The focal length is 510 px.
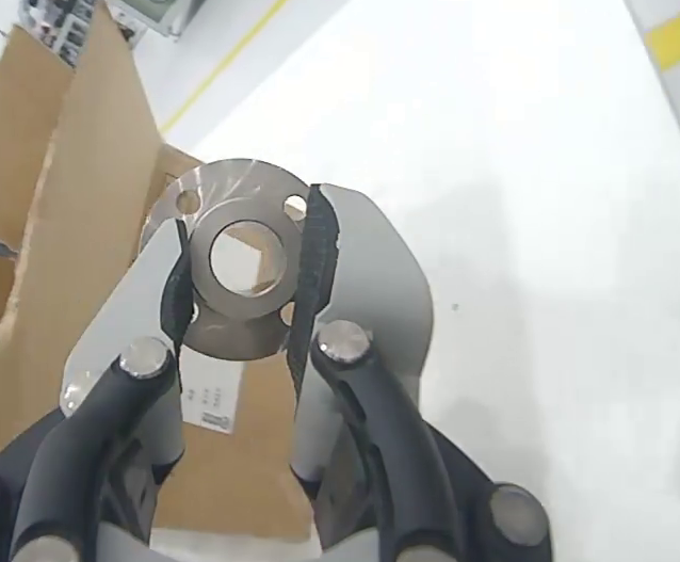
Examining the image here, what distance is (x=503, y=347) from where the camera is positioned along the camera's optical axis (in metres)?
0.285

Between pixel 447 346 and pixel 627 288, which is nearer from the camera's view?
pixel 627 288

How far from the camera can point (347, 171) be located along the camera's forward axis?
0.441m

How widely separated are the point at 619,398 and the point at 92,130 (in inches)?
10.71

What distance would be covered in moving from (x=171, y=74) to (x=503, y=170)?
3686 mm

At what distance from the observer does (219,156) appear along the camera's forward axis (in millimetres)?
665

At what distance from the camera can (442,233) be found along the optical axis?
0.341 meters

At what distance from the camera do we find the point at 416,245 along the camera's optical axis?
35.3 centimetres

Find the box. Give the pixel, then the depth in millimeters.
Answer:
[88, 134], 232 millimeters

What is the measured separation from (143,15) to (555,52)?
13.225 feet

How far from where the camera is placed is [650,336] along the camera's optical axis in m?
0.236

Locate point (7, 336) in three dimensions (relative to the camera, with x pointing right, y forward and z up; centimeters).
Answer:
(-12.1, 17.0, -2.2)

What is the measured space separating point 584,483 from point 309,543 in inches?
6.99

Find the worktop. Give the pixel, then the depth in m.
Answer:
[522,112], 0.323 m

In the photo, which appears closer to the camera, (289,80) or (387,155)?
(387,155)

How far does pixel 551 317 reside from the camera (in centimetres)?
27.1

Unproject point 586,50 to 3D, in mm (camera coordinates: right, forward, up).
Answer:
(140, 301, 131)

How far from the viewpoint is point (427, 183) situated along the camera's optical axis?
36.5 cm

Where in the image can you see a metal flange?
(224, 187)

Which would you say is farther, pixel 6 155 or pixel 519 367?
pixel 6 155
